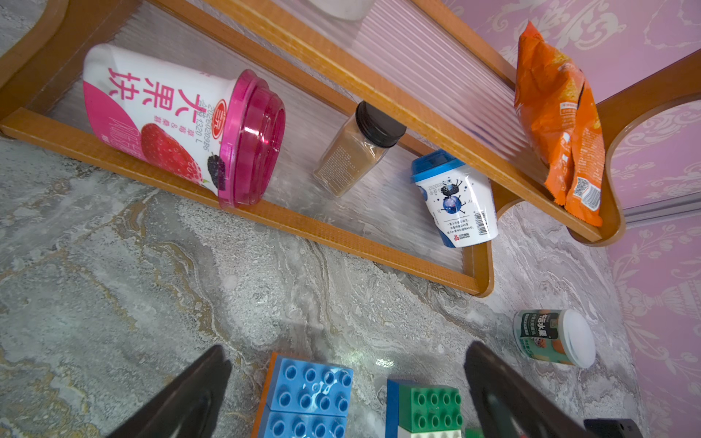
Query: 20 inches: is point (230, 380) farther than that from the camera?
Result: No.
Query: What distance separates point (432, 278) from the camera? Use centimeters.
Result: 30.3 centimeters.
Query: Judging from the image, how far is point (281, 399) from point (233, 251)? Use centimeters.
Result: 12.1 centimeters.
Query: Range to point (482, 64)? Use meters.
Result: 0.238 meters.
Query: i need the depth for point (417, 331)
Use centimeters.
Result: 29.8 centimeters.
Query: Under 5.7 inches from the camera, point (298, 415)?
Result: No.
